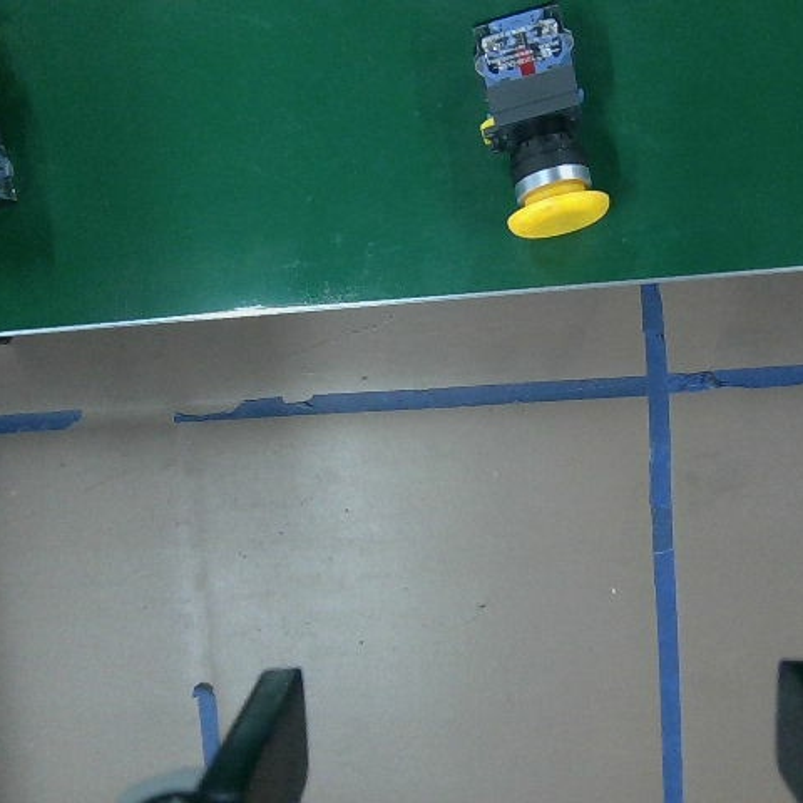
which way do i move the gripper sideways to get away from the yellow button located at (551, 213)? left
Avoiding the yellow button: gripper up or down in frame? down
